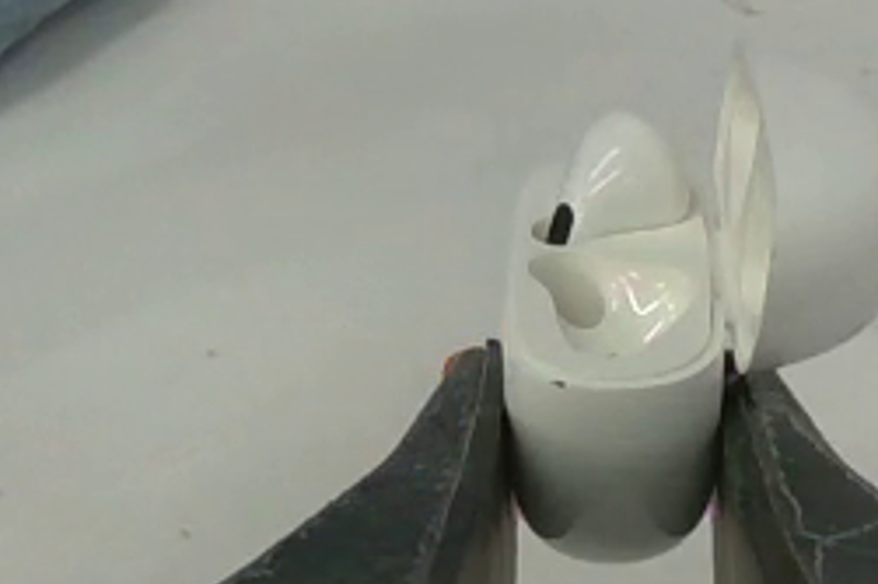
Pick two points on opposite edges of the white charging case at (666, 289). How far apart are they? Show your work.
Physical size ≈ 4.6 cm
Endpoints: (514, 465), (845, 85)
Size in the image = √((845 − 514)² + (465 − 85)²) = 504 px
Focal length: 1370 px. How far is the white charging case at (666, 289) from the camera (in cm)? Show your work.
Distance = focal length × physical size ÷ size in the image = 1370 × 4.6 ÷ 504 = 12.5 cm
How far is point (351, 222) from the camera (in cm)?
50.5
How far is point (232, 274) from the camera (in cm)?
48.8
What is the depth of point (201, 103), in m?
0.546
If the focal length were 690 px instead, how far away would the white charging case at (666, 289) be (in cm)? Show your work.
Distance = focal length × physical size ÷ size in the image = 690 × 4.6 ÷ 504 = 6.3 cm
